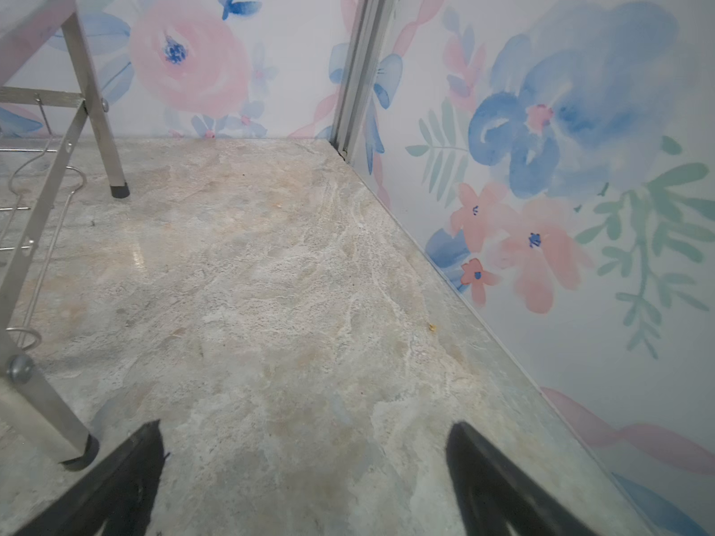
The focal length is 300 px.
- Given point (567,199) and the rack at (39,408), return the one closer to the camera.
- The rack at (39,408).
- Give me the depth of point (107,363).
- About 16.7 cm.
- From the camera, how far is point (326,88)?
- About 46.7 cm.
